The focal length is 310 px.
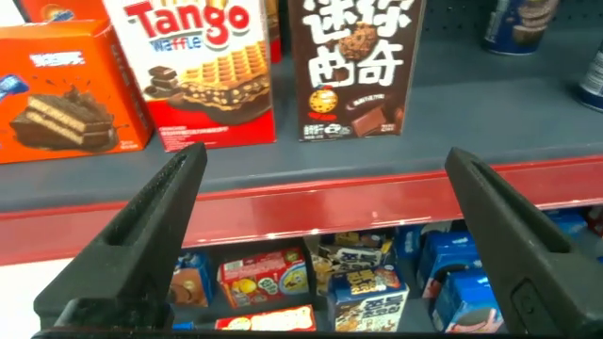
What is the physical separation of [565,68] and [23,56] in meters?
0.54

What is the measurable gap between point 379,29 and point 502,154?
14.6 centimetres

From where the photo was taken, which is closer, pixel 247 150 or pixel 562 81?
pixel 247 150

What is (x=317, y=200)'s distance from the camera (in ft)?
0.78

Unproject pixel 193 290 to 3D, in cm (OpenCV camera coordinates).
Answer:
(-20.7, 22.3, 58.5)

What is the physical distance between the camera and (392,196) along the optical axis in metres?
0.24

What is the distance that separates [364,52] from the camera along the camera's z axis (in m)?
0.22

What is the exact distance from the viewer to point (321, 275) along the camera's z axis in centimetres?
56.7

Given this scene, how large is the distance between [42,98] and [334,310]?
1.368 ft

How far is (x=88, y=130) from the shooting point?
0.848 feet

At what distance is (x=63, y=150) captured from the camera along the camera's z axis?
0.884 ft

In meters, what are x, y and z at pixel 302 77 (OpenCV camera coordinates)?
(0.000, -0.071, 0.228)

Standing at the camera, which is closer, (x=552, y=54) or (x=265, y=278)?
(x=552, y=54)

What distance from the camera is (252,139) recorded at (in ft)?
0.88

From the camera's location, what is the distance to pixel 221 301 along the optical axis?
607 mm

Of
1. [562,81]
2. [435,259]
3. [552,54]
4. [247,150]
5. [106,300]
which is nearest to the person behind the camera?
[106,300]

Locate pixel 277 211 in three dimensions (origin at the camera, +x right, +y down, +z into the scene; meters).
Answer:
(-0.019, 0.029, 0.239)

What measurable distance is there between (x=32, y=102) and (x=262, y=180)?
191mm

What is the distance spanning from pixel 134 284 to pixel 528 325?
9.9 cm

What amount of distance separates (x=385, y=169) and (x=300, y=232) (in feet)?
0.28

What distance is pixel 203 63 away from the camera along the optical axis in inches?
8.75

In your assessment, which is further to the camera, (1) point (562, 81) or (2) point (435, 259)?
(2) point (435, 259)

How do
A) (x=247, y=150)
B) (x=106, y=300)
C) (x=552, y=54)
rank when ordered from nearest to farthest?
(x=106, y=300) → (x=247, y=150) → (x=552, y=54)
